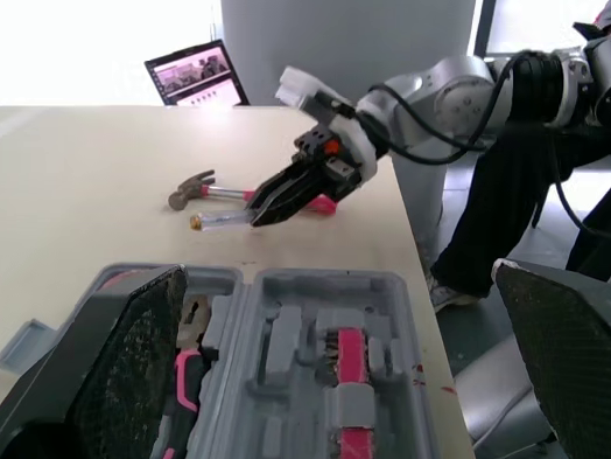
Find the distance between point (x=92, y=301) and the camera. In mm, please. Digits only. 71
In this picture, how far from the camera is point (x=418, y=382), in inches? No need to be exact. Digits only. 11
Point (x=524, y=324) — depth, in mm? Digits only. 93
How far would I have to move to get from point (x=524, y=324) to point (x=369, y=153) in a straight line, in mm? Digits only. 292
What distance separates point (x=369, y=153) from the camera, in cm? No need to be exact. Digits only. 37
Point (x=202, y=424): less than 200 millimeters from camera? Nope.
